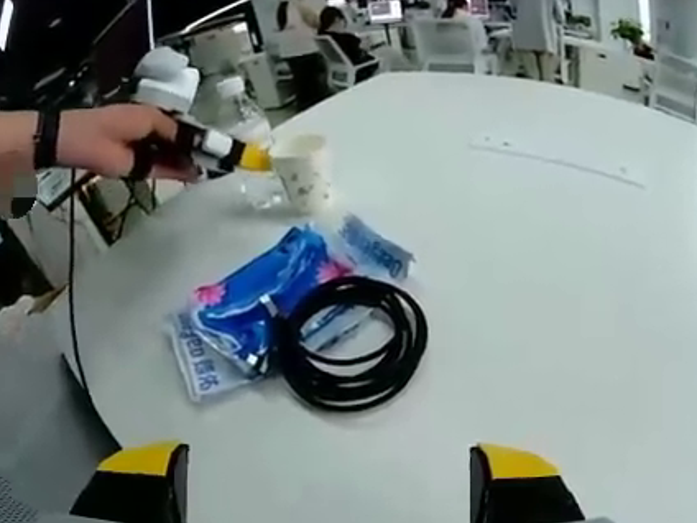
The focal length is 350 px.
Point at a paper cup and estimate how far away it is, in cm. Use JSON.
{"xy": [300, 158], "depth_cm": 35.3}
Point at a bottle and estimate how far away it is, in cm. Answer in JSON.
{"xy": [242, 119], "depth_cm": 37.5}
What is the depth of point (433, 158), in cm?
45.9
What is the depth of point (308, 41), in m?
2.58
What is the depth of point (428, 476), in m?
0.17
